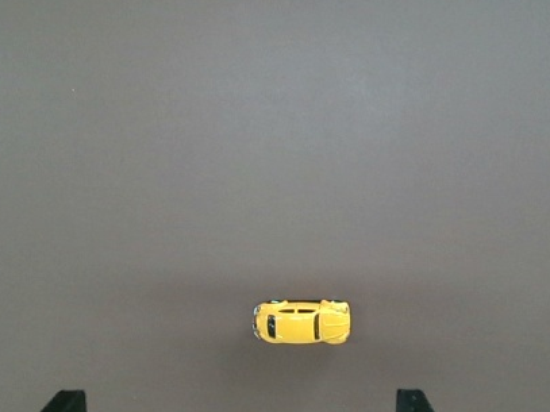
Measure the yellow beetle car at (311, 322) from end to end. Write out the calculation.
Actual span ≈ 10.7 cm
Edges: (253, 322), (349, 322)
Span in the image = 349 - 253 = 96 px
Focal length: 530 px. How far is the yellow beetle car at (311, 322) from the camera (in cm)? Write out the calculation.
Depth = focal length * actual span / span in the image = 530 * 10.7 / 96 = 59.1 cm
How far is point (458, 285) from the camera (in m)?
0.587
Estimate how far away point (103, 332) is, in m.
0.626
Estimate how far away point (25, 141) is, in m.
0.617
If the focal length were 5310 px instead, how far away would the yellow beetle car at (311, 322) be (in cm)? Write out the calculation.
Depth = focal length * actual span / span in the image = 5310 * 10.7 / 96 = 591.8 cm
